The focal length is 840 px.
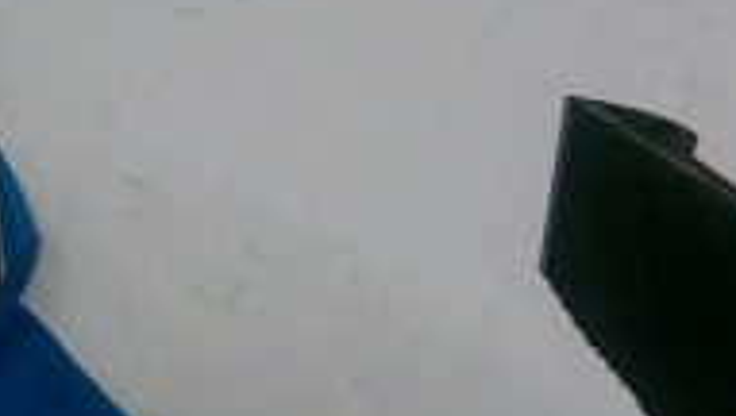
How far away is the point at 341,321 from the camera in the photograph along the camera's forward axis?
0.704 ft

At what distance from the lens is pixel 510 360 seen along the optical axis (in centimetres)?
21.7

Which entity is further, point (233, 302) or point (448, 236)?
point (448, 236)

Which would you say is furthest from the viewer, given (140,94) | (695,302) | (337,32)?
(337,32)

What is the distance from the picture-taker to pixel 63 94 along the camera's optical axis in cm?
24.0

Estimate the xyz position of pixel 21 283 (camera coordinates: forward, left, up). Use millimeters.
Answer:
(200, 87, -19)

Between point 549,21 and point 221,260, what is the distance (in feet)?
0.467

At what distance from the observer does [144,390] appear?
0.194 metres

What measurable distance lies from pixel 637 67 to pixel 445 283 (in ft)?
0.351

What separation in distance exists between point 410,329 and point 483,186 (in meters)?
0.052

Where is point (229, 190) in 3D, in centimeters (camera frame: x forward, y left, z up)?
(23.0, 3.9, 0.5)

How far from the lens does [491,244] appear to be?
0.774 ft

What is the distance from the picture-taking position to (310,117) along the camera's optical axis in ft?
0.822

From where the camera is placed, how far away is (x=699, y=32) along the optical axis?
11.73 inches

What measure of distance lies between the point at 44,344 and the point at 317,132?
101 millimetres

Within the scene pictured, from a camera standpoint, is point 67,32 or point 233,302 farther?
point 67,32

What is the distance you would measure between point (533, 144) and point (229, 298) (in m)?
0.103

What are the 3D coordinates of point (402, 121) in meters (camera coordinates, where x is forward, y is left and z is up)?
(0.256, -0.009, 0.026)

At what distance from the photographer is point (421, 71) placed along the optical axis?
0.882 ft

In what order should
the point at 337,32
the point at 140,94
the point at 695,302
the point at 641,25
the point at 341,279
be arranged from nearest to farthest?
the point at 695,302, the point at 341,279, the point at 140,94, the point at 337,32, the point at 641,25

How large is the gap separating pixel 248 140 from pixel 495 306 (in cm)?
8.1

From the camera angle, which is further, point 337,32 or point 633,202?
point 337,32

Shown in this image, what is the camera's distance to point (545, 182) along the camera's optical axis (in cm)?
25.1
